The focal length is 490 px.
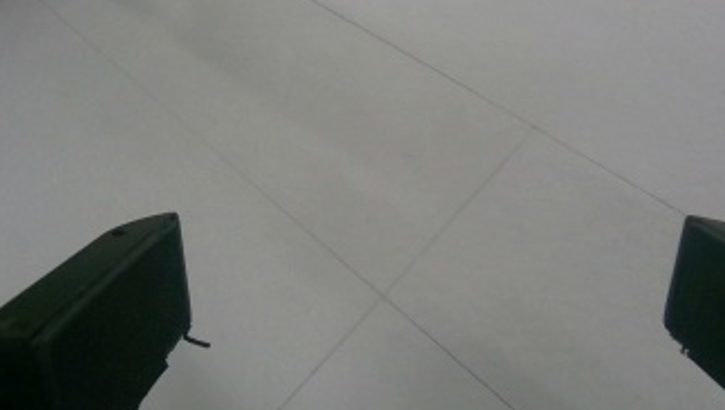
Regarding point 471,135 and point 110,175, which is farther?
point 110,175

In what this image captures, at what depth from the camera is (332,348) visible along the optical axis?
173mm

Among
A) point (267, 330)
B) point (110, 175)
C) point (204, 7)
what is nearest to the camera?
point (267, 330)

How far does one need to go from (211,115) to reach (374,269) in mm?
111

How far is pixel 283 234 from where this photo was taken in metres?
0.196

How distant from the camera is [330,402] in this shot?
165 mm

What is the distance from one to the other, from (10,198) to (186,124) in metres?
0.088

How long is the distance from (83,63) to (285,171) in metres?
0.139

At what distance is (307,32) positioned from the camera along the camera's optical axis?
244mm

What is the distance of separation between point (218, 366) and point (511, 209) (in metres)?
0.123

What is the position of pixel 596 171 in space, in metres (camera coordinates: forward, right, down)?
(0.185, 0.091, -0.013)

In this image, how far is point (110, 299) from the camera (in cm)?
6.9

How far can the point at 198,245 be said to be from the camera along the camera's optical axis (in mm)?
201

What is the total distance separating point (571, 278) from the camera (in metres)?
0.168

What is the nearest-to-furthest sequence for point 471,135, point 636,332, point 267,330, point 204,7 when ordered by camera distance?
1. point 636,332
2. point 267,330
3. point 471,135
4. point 204,7

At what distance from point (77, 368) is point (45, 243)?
18.3 centimetres

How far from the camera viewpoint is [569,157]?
18.9 cm

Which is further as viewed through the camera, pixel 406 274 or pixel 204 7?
pixel 204 7

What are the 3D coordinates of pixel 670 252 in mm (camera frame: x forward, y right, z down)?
(166, 108, 17)

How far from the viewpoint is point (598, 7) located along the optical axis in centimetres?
22.0

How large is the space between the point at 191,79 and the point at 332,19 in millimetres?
76

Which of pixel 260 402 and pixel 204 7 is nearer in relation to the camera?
pixel 260 402

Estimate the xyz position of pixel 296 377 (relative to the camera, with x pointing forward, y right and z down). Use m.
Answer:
(0.170, -0.023, 0.060)
